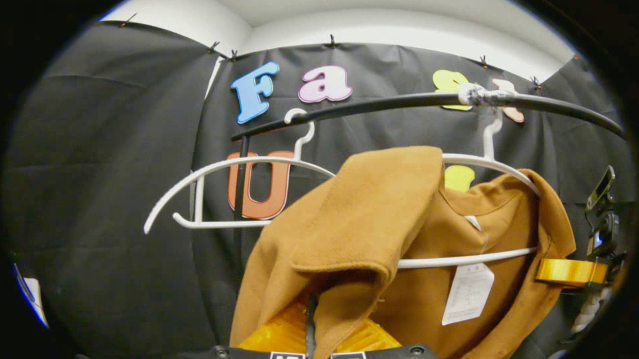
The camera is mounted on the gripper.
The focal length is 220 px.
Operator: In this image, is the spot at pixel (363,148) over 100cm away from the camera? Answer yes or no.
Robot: no
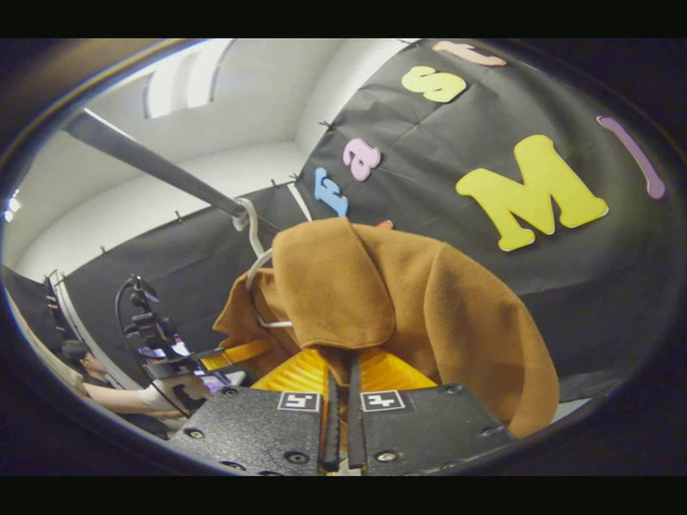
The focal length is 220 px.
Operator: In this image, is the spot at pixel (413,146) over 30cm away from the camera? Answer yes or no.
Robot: yes
